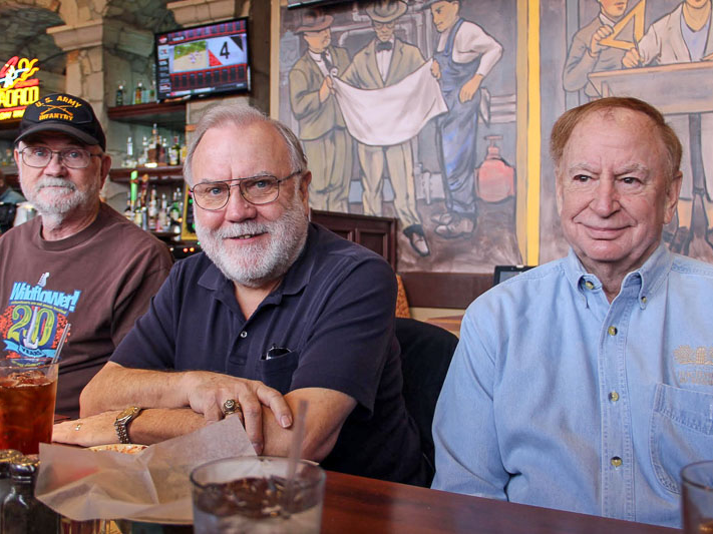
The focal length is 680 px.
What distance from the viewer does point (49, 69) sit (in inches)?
397

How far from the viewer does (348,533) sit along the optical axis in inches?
31.9

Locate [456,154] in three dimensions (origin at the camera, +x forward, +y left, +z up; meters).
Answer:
(5.43, -0.81, 0.90)

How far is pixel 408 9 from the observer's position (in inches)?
222

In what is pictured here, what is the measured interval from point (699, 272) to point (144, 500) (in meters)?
1.18

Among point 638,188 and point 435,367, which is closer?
point 638,188

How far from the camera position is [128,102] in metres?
7.61

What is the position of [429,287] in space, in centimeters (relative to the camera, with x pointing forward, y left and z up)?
(561, -61, -17)

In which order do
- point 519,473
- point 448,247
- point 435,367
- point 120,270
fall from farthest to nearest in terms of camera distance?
point 448,247 > point 120,270 > point 435,367 > point 519,473

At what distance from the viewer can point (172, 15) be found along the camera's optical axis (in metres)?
7.94

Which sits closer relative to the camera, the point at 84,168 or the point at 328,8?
the point at 84,168

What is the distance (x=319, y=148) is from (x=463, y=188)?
4.57ft

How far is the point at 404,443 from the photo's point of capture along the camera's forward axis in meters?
1.60

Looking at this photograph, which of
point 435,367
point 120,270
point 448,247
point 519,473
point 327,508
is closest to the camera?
point 327,508

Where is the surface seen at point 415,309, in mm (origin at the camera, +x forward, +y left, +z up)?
(5696, -500, -356)

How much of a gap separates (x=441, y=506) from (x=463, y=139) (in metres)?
4.74

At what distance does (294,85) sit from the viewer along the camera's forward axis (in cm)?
615

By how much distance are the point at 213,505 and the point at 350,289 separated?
1035 millimetres

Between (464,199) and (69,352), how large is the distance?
3.82m

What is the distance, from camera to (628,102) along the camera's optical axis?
4.69 feet

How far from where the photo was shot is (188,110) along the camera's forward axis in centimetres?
675

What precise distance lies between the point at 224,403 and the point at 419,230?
4433mm
